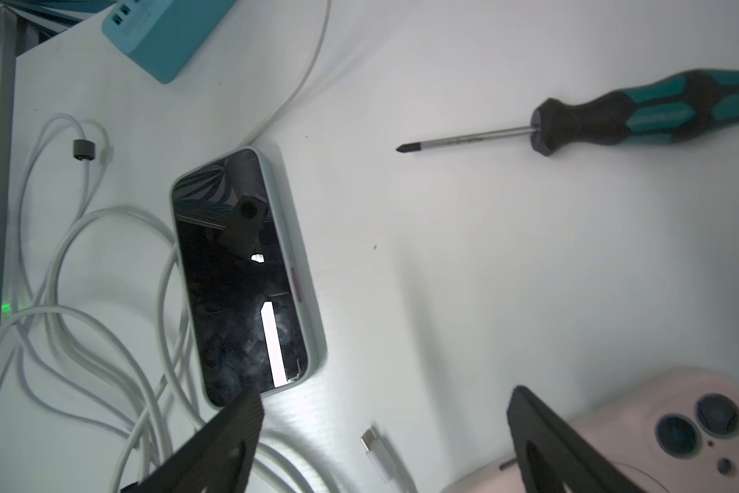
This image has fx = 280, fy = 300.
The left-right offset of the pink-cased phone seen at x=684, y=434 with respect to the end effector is 0.132 m right.
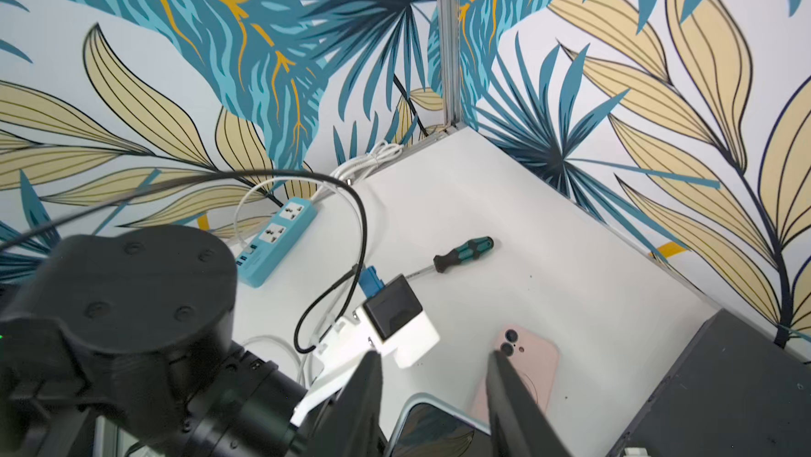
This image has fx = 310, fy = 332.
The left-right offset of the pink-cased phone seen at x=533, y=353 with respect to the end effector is 0.127 m right.
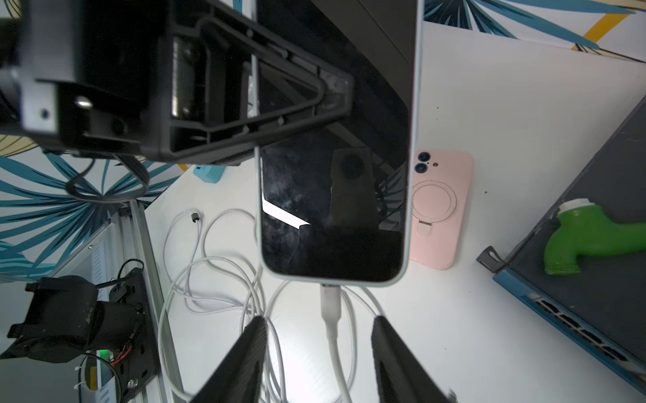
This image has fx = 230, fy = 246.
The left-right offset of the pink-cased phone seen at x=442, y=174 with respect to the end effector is 0.166 m right.
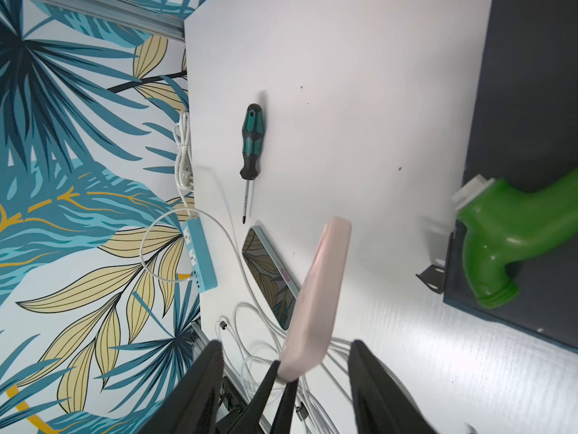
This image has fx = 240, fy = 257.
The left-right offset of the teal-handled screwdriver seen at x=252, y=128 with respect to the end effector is 0.047 m left.
